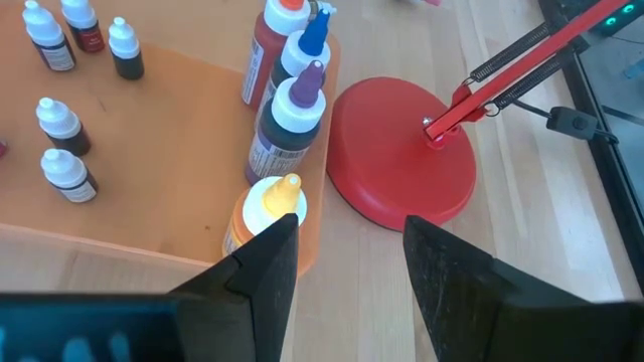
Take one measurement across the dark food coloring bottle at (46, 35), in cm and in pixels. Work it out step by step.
Real size ≈ 1.9 cm
Edge pixels: (33, 44), (60, 28)
Size in pixels = √((60 - 33)² + (44 - 28)²) = 31 px
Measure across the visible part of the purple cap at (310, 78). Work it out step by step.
Real size ≈ 2.4 cm
Edge pixels: (297, 106), (319, 62)
Size in pixels = √((319 - 297)² + (106 - 62)²) = 49 px
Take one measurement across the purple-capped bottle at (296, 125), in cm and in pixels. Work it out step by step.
Real size ≈ 3.3 cm
Edge pixels: (262, 115), (317, 132)
Size in pixels = √((317 - 262)² + (132 - 115)²) = 58 px
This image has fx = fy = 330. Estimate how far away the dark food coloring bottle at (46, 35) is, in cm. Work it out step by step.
Distance from the camera = focal length × real size / size in pixels = 330 × 1.9 / 31 = 20.2 cm
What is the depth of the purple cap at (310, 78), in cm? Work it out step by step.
Distance from the camera = focal length × real size / size in pixels = 330 × 2.4 / 49 = 16.2 cm
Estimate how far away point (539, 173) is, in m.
0.374
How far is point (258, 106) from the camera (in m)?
0.268
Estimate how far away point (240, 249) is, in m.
0.079
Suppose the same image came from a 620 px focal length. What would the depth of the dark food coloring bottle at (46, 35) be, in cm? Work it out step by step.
Distance from the camera = focal length × real size / size in pixels = 620 × 1.9 / 31 = 38.0 cm
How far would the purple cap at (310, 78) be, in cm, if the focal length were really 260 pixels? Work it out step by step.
Distance from the camera = focal length × real size / size in pixels = 260 × 2.4 / 49 = 12.7 cm
